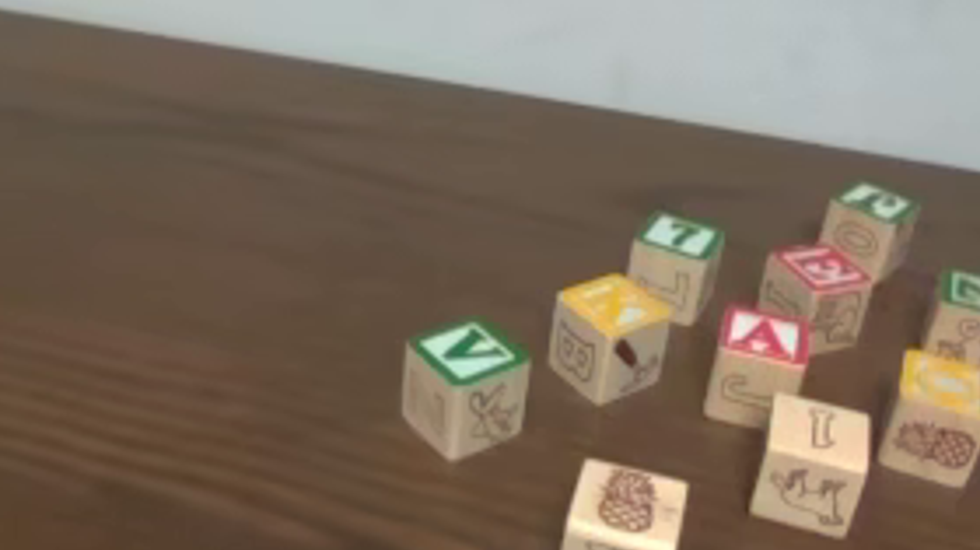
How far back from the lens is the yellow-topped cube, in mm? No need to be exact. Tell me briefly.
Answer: Estimated at 386 millimeters.
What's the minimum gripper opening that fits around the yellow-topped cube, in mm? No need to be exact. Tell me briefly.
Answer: 42 millimeters wide.
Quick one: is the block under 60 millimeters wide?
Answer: Yes.
